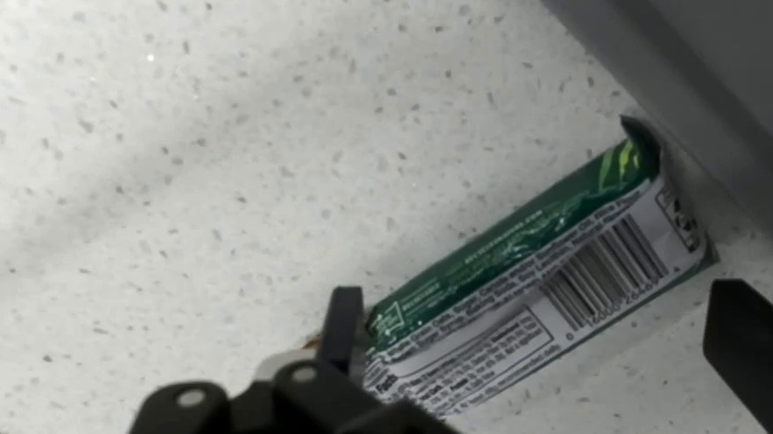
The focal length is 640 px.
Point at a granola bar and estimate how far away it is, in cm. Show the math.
Position in the image: (523, 287)
Endpoints: (489, 228), (570, 350)
Size in the image = sqrt((570 - 489)^2 + (350 - 228)^2) = 146 px
Actual size ≈ 4.4 cm
Depth = focal length * actual size / size in the image = 640 * 4.4 / 146 = 19.3 cm
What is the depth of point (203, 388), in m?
0.110
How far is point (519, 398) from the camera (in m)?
0.225
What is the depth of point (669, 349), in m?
0.218
